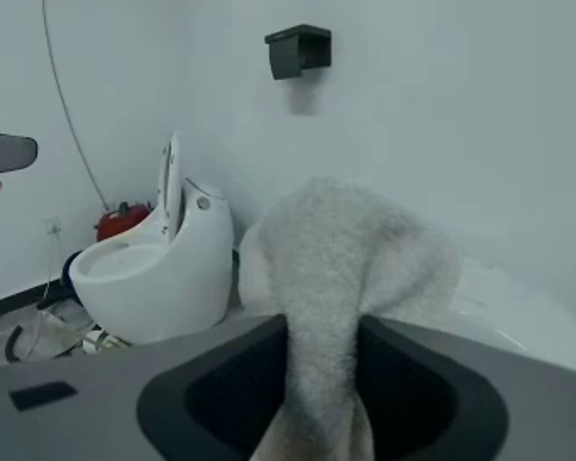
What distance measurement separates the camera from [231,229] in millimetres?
1023

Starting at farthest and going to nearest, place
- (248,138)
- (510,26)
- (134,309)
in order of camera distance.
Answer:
(248,138) → (134,309) → (510,26)

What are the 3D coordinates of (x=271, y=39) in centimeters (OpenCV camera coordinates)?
(-5.9, -52.5, 59.6)

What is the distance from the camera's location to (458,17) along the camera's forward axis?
0.326 meters

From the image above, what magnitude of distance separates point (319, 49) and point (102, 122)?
1261 millimetres

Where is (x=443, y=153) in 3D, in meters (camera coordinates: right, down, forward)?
(0.332, -0.160, 0.470)

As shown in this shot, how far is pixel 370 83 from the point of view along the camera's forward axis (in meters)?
0.536

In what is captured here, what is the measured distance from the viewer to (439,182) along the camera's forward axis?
1.640 feet

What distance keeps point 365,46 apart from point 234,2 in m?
0.692

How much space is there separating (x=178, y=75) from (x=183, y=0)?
0.461 meters

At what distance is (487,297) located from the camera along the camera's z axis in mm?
271

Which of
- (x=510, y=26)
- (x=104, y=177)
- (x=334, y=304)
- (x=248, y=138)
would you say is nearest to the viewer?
(x=334, y=304)

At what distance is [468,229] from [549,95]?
12.69 inches

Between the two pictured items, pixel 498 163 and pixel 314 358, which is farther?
pixel 498 163

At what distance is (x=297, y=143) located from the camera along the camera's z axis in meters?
0.806

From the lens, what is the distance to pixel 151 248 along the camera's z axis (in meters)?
1.097

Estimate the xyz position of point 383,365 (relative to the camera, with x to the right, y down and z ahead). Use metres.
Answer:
(0.033, 0.050, 0.085)

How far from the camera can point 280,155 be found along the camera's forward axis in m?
0.894

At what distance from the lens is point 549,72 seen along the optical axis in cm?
25.1

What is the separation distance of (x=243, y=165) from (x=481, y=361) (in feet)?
3.723

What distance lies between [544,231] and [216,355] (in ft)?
1.934

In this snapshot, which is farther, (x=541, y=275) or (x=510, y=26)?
(x=541, y=275)

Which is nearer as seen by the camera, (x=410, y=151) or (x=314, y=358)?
(x=314, y=358)
